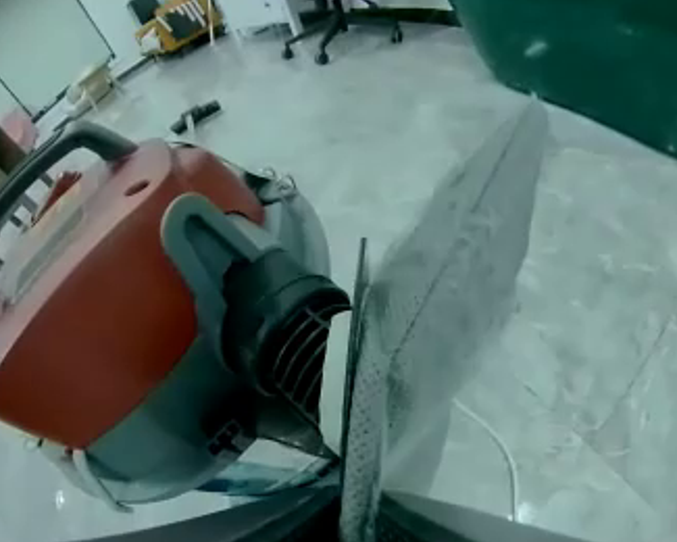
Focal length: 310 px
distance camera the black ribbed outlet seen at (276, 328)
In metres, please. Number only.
0.116
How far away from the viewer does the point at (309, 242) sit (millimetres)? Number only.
232
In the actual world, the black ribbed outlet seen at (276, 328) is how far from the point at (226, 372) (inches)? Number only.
2.1
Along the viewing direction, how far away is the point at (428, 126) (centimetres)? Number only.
90.5
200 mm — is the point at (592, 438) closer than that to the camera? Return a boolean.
False
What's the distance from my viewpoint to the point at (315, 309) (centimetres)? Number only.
12.3
